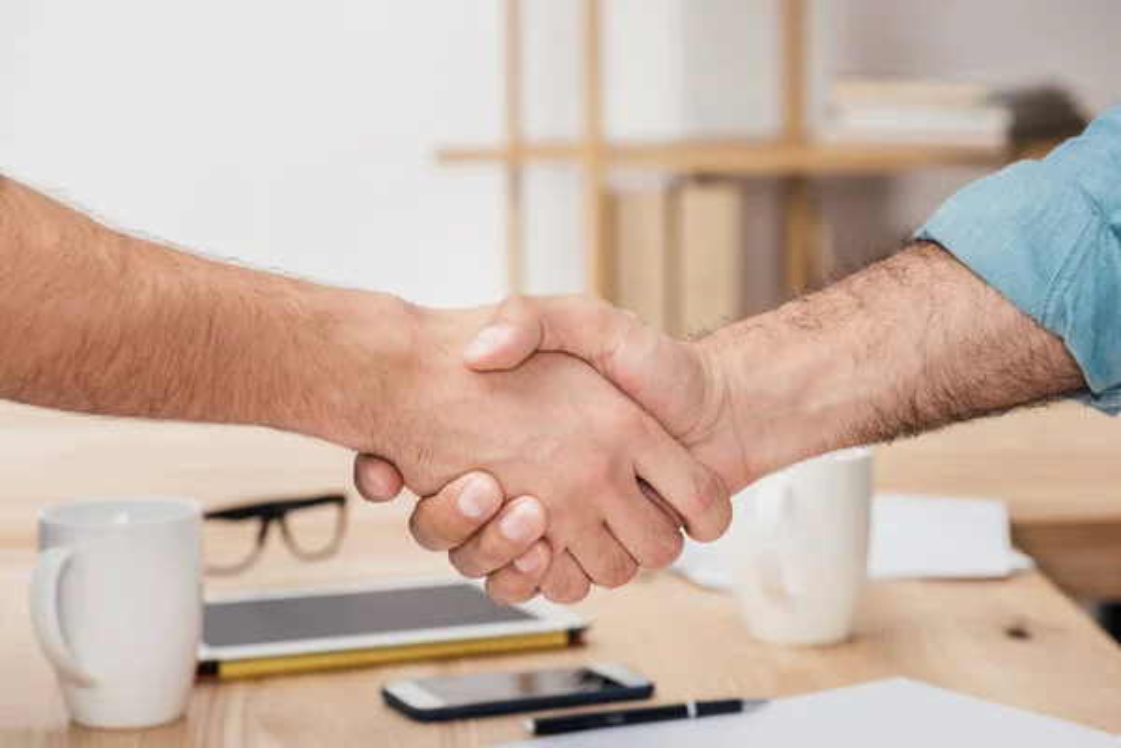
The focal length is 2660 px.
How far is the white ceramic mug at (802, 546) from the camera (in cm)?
163.7
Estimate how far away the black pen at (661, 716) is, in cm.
145.5
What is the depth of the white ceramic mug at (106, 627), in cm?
147.1
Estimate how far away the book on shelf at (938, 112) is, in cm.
372.6
